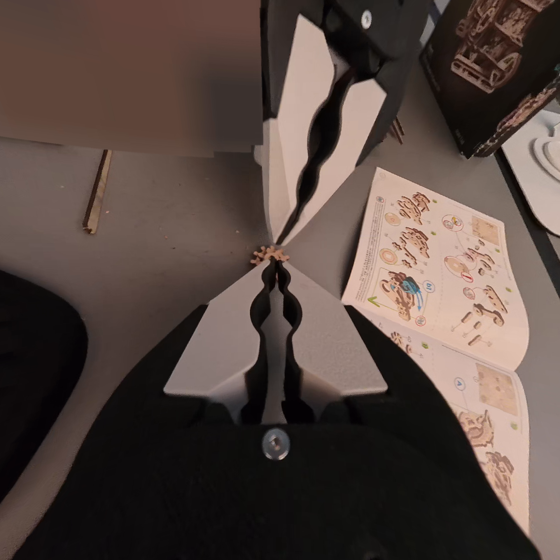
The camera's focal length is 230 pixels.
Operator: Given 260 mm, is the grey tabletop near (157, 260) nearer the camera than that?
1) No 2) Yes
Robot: 2
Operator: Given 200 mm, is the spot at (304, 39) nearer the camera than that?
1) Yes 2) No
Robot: 1
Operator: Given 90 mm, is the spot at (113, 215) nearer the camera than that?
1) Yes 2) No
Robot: 2
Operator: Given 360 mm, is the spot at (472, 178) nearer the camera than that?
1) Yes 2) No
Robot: 1
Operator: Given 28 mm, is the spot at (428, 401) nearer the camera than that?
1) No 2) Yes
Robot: 1
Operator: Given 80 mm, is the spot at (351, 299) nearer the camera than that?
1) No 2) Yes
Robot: 1
